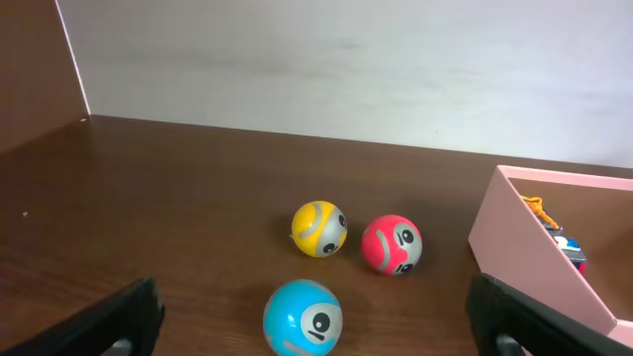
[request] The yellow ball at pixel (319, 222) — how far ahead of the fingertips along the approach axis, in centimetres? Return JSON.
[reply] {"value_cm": 19.8}
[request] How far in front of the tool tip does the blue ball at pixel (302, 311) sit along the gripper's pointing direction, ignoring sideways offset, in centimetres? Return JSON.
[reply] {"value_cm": 8.7}
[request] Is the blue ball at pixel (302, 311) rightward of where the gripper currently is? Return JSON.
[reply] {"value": false}
